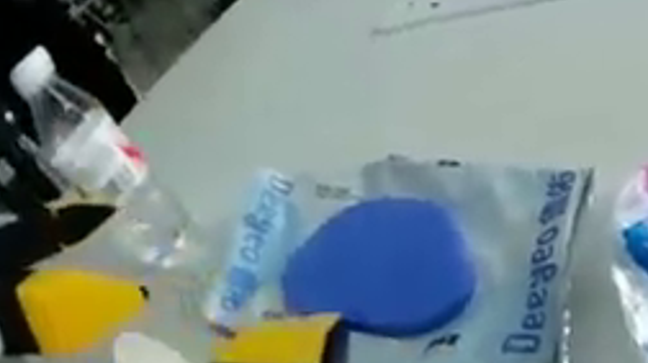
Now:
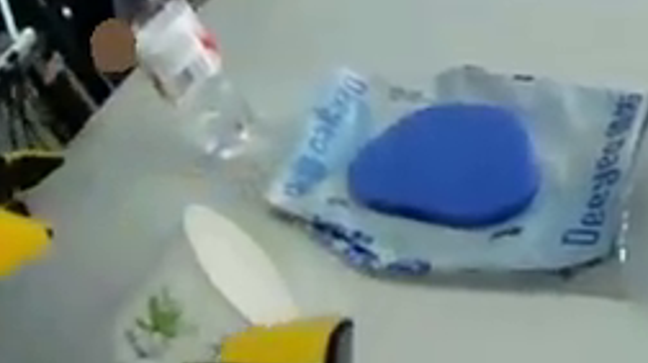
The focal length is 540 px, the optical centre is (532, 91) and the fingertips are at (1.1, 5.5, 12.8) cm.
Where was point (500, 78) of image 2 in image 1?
[425, 166]
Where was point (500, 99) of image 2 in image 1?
[428, 190]
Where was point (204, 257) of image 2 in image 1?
out of view
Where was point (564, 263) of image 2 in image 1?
out of view
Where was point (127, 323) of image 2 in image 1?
out of view
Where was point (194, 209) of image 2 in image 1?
[126, 337]
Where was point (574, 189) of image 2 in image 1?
[512, 286]
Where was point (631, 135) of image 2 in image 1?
[566, 220]
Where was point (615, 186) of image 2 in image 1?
[553, 283]
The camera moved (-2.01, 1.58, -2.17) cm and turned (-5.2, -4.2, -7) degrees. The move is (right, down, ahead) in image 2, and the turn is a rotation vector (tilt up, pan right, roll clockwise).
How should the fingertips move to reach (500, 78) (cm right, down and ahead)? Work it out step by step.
In image 1: (425, 166)
Lens distortion: small
With the camera's turn undone = (425, 166) rotated by (5.2, 4.2, 7) degrees = (461, 105)
Disparity in x = 461 - 500 = -39 px
Pixels from centre = 461 - 532 = -71 px
Depth = (focal length * move right - pixels from centre * move ahead) / disparity = (540 * (-2.01) - (-71) * (-2.17)) / (-39) = (-1085.4 - 154.07) / (-39) = -1239.47 / (-39) = 31.8 cm
Right of the camera = (x - centre x) * depth / focal length = (500 - 532) * 31.8 / 540 = -1.9 cm
Down from the camera = (y - centre y) * depth / focal length = (78 - 91) * 31.8 / 540 = -0.8 cm
Offset = (right, down, depth) - fingertips = (-1.9, -0.8, 31.8) - (1.1, 5.5, 12.8) = (-3.0, -6.3, 19.0) cm
Would the fingertips close on that exact spot? no
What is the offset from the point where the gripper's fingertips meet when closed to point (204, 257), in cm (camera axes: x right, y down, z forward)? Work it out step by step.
In image 1: out of view, so can't triangulate
Depth ~ 19.0 cm
Right of the camera ~ -13.9 cm
Down from the camera ~ 7.0 cm
Offset = (right, down, depth) - fingertips = (-13.9, 7.0, 19.0) - (1.1, 5.5, 12.8) = (-15.0, 1.5, 6.2) cm
Would the fingertips close on that exact spot? no
